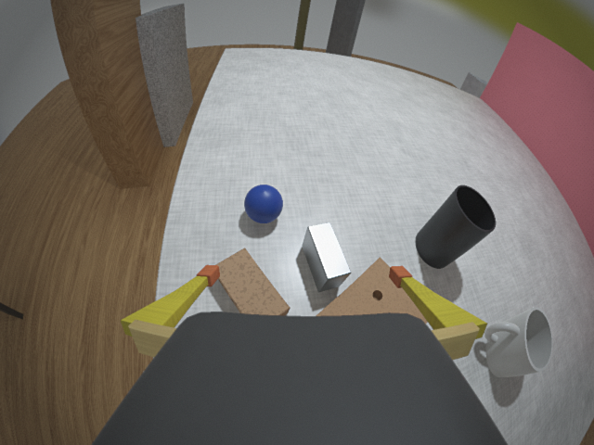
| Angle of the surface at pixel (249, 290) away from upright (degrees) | 90 |
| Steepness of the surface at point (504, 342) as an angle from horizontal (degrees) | 88 |
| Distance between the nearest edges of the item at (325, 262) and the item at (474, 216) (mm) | 109 |
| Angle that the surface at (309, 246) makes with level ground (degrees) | 89 |
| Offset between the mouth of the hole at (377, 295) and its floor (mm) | 9 |
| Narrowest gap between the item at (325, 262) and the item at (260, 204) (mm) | 34 |
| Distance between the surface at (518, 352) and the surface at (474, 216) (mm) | 162 |
